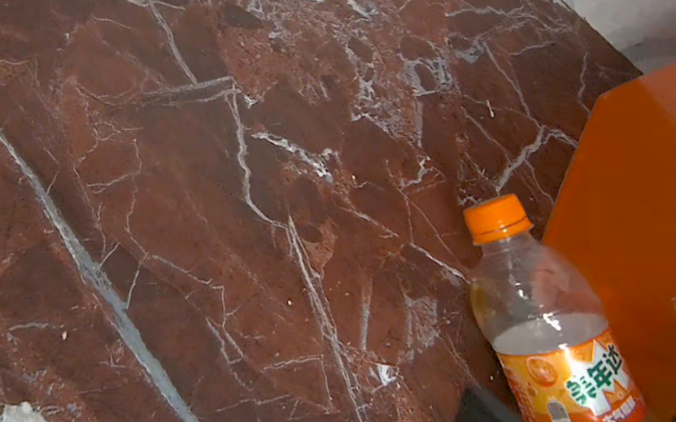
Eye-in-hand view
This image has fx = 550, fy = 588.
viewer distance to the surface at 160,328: 255 mm
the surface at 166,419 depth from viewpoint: 251 mm
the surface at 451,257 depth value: 379 mm
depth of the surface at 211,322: 272 mm
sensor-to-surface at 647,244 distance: 374 mm
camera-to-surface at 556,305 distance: 340 mm
